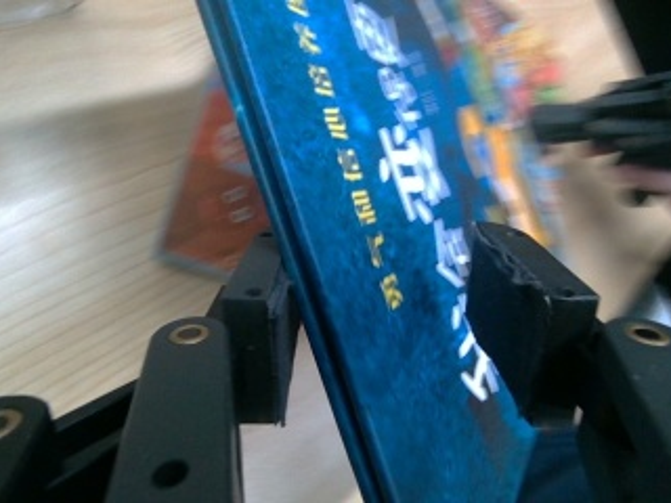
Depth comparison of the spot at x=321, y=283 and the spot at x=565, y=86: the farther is the spot at x=565, y=86.
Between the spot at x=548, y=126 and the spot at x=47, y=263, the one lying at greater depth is the spot at x=548, y=126.
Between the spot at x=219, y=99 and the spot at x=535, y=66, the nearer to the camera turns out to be the spot at x=219, y=99.
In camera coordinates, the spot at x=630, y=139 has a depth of 0.297 m.
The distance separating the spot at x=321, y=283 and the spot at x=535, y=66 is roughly 0.367 m.
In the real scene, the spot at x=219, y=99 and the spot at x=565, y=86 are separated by 0.348 m, point to point.
